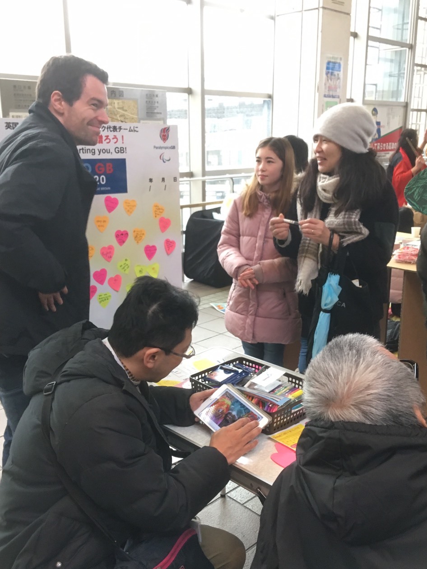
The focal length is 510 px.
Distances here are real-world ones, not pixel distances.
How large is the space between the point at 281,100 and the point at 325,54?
2.26 feet

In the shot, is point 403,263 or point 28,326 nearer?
point 28,326

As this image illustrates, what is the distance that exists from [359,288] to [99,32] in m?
3.70

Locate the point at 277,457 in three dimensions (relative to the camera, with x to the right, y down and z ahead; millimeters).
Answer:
(161, 435, 1277)

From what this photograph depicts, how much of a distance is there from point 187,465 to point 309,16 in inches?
226

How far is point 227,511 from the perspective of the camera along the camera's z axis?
7.00ft

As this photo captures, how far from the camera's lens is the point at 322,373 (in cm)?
102

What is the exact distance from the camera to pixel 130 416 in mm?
1116

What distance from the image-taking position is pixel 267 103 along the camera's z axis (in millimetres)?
6290

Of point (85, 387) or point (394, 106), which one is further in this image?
point (394, 106)

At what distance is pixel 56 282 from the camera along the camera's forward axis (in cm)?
162

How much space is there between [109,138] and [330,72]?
4.36 m

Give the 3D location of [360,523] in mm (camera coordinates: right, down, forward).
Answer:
(243, 395, 840)

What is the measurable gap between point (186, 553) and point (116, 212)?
1.67m

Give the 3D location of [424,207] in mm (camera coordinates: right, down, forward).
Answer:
(458, -166, 1108)

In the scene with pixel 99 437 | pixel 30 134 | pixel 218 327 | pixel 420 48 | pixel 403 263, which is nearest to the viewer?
pixel 99 437

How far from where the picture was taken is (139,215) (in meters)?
2.55

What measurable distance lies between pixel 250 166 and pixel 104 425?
5462 mm

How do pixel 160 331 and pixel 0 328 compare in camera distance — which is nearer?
pixel 160 331

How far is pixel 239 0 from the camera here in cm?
565

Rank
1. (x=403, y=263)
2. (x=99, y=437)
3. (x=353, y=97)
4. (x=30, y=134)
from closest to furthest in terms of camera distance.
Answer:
(x=99, y=437)
(x=30, y=134)
(x=403, y=263)
(x=353, y=97)

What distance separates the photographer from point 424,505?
84 centimetres

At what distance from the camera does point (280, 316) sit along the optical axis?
91.0 inches
